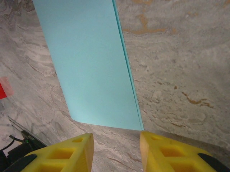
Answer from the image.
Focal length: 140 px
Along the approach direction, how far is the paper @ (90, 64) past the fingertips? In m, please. about 0.048 m
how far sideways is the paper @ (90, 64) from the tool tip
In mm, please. left by 23 mm
